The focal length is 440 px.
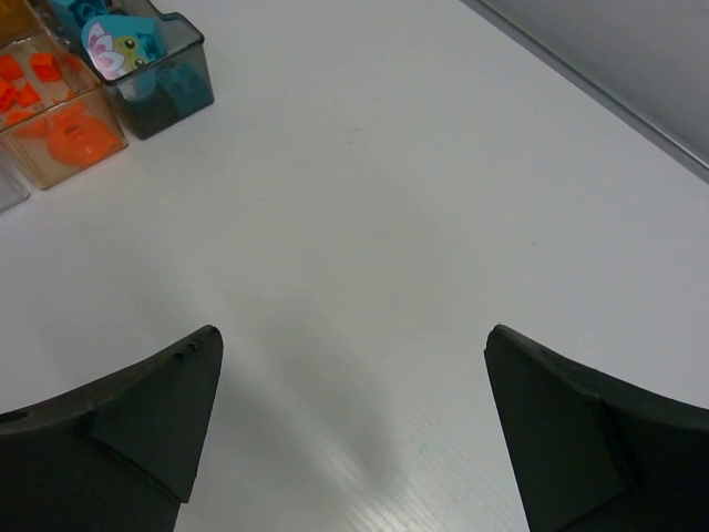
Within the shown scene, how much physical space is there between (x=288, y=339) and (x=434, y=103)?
0.842 feet

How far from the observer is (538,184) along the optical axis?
380 mm

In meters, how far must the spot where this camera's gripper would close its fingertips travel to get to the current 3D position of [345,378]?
0.155

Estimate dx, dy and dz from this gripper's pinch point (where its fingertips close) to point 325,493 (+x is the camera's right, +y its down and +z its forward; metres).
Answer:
(-0.019, 0.114, 0.117)

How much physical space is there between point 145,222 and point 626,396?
327 millimetres

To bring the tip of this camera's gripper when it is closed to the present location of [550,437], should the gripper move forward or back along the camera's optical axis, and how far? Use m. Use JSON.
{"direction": "back", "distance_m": 0.048}

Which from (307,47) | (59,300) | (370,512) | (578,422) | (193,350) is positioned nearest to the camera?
(578,422)

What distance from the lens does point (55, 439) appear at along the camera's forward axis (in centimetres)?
6.7

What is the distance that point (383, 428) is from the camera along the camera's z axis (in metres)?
0.285

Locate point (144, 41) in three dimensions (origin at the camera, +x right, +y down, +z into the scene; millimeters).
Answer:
(-167, -176, 334)

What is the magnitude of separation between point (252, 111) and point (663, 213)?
373 millimetres

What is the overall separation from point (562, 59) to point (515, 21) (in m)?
0.073

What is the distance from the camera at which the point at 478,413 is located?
0.295 m

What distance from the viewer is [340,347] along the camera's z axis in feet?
0.994

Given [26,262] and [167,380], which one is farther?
[26,262]

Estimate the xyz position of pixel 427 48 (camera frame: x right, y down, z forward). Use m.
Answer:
(0.067, -0.221, 0.434)

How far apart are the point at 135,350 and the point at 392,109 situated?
0.949 ft

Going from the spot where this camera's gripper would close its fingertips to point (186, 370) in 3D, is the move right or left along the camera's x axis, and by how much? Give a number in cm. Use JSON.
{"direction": "left", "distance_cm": 4.5}

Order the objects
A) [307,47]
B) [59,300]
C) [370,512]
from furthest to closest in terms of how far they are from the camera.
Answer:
[307,47]
[59,300]
[370,512]

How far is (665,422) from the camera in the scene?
67mm

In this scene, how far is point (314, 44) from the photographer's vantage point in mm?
418

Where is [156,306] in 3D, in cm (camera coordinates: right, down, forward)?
(-14.1, 2.6, 30.0)

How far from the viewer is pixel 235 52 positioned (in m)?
0.403

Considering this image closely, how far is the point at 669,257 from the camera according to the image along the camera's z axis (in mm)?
364

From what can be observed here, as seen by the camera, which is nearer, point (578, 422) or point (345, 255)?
point (578, 422)

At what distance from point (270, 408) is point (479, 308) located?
6.50 inches
